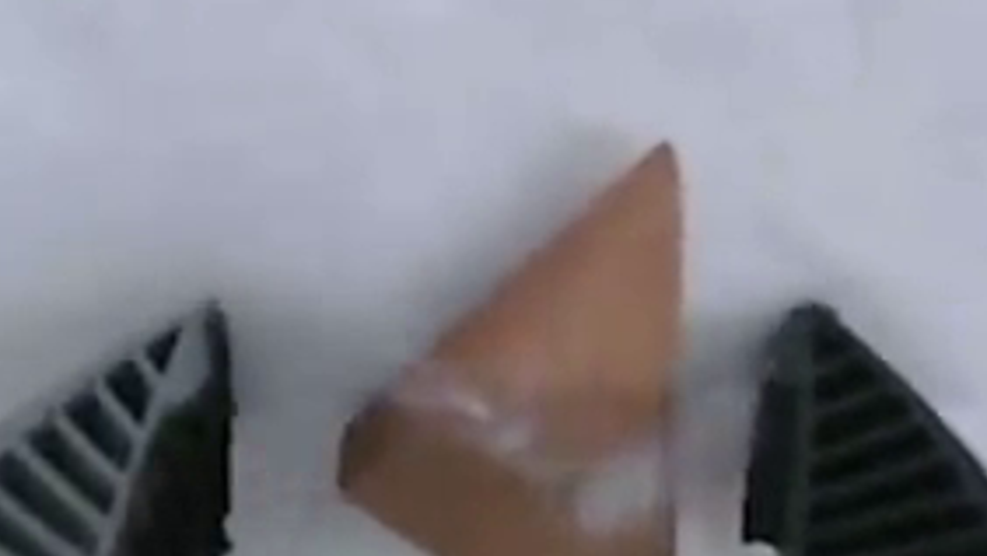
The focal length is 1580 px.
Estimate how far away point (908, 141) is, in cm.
11.0
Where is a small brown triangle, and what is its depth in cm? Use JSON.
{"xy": [551, 431], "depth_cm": 12.1}
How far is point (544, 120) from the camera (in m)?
0.110
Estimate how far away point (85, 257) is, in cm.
11.4
